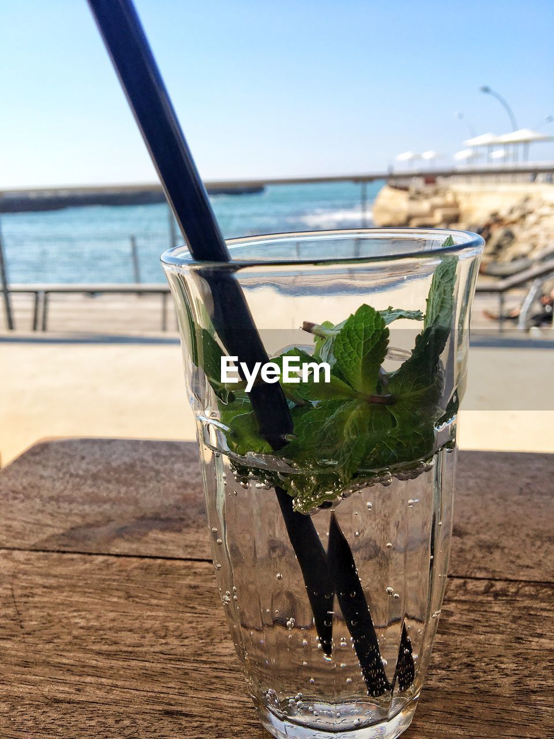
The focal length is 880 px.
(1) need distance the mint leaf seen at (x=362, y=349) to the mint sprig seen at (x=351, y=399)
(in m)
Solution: Close to 0.013 m.
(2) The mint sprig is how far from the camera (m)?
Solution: Roughly 0.222 m from the viewpoint.
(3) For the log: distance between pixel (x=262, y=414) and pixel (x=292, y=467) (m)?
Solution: 0.016 m
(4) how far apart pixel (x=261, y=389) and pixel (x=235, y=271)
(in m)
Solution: About 0.032 m.
